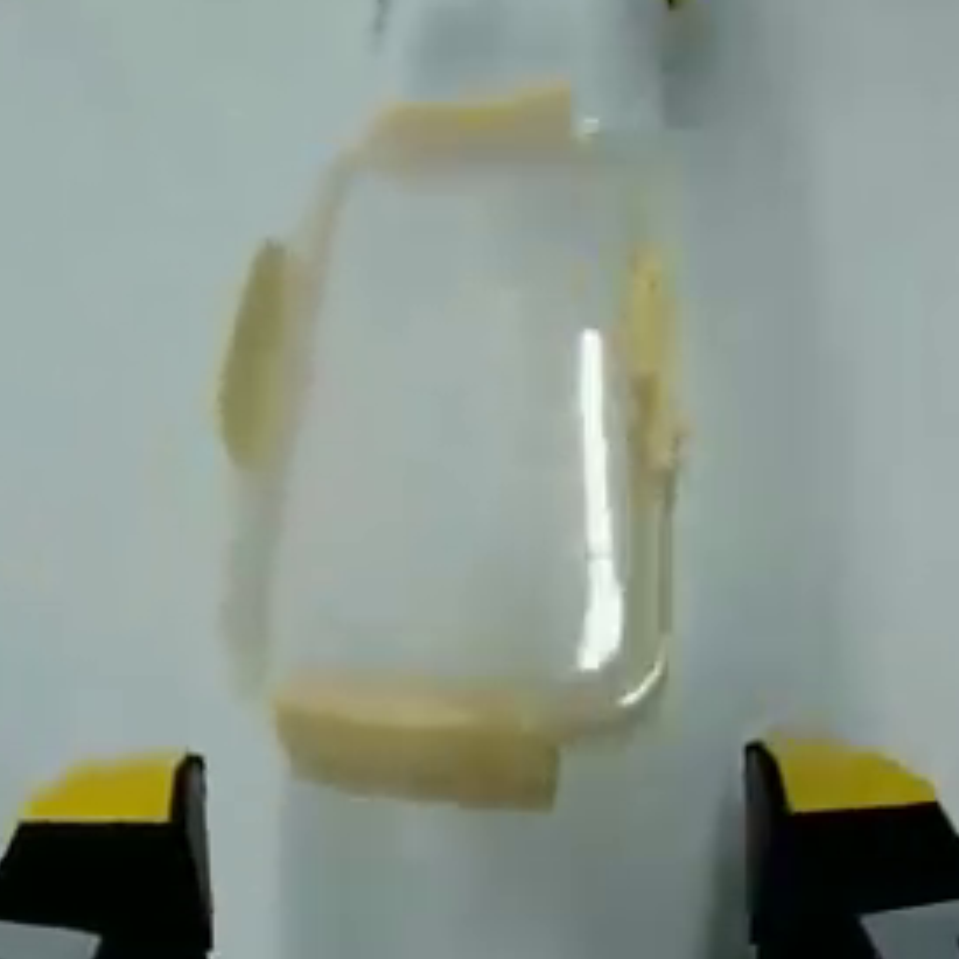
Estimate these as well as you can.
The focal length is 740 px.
Q: How much is the width of the container located at (446, 393)?
A: 123 millimeters
